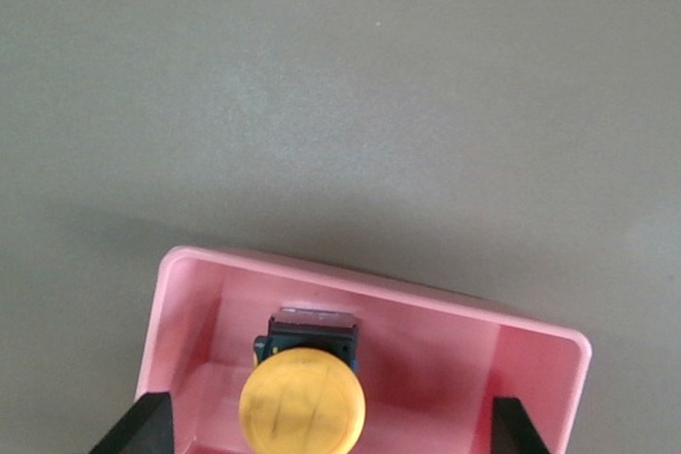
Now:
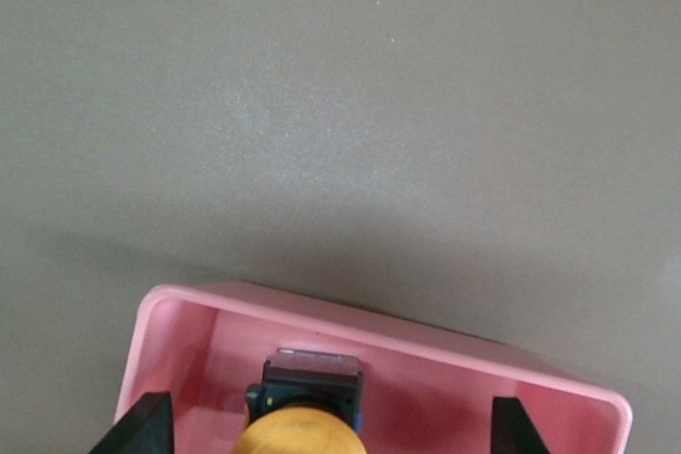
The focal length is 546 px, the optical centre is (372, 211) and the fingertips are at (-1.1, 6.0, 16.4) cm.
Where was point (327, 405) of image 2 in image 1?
[326, 348]
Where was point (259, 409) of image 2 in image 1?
[265, 356]
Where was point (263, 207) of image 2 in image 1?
[263, 180]
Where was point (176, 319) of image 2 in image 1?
[191, 277]
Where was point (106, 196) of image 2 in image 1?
[119, 173]
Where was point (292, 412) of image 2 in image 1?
[295, 352]
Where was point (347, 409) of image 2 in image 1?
[344, 354]
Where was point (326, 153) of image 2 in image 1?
[320, 130]
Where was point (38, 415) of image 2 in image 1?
[67, 375]
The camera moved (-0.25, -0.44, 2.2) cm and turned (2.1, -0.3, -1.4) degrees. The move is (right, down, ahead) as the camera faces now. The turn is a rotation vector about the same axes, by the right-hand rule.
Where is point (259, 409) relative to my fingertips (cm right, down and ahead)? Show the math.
Match in image 1: (265, 356)
Lens distortion: small
Without the rotation = (265, 356) rotated by (-2.1, 0.3, 1.4) degrees = (263, 375)
Parallax in y = 375 - 409 = -34 px
Pixels from centre = 375 - 211 = 164 px
Depth = (focal length * move down - pixels from centre * move ahead) / parallax = (546 * (-0.44) - 164 * 2.2) / (-34) = (-240.24 - 360.8) / (-34) = -601.04 / (-34) = 17.7 cm
Right of the camera = (x - centre x) * depth / focal length = (259 - 372) * 17.7 / 546 = -3.7 cm
Down from the camera = (y - centre y) * depth / focal length = (409 - 211) * 17.7 / 546 = 6.4 cm
From the fingertips = (right, down, depth) - fingertips = (-3.7, 6.4, 17.7) - (-1.1, 6.0, 16.4) = (-2.6, 0.4, 1.3) cm
Is that point where the fingertips would close? maybe
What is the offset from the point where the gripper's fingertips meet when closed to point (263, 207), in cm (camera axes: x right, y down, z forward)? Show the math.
Match in image 1: (263, 180)
Lens distortion: small
Without the rotation = (263, 180) rotated by (-2.1, 0.3, 1.4) degrees = (267, 197)
Parallax in y = 197 - 207 = -10 px
Pixels from centre = 197 - 211 = -14 px
Depth = (focal length * move down - pixels from centre * move ahead) / parallax = (546 * (-0.44) - (-14) * 2.2) / (-10) = (-240.24 - (-30.8)) / (-10) = -209.44 / (-10) = 20.9 cm
Right of the camera = (x - centre x) * depth / focal length = (263 - 372) * 20.9 / 546 = -4.2 cm
Down from the camera = (y - centre y) * depth / focal length = (207 - 211) * 20.9 / 546 = -0.2 cm
From the fingertips = (right, down, depth) - fingertips = (-4.2, -0.2, 20.9) - (-1.1, 6.0, 16.4) = (-3.1, -6.2, 4.5) cm
Is that point where the fingertips would close? no
